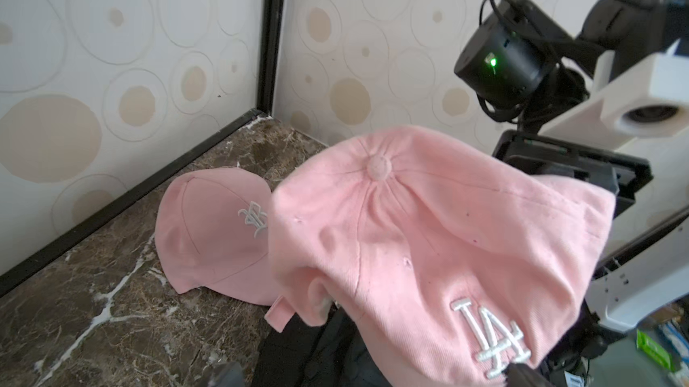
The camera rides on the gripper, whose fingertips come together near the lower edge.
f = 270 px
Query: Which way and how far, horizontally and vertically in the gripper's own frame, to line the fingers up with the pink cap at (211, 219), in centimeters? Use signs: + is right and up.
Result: [-21.1, -7.1]
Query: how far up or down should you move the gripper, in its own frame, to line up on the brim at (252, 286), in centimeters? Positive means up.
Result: -16.5
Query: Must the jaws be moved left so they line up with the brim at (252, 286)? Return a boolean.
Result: True
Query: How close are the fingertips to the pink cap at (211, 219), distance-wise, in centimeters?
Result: 34.2
